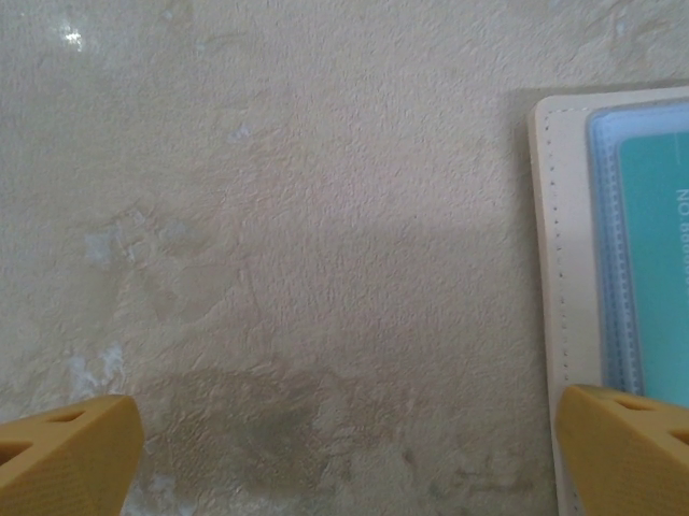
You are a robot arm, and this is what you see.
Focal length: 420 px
Operator: Left or right: which way must the jaws travel to line up with the teal card?
Robot: Right
Operator: Teleop check: in the wrist view, should I jog up or down to line up with the teal card, and how far (centimeters)?
Robot: 5.0 cm up
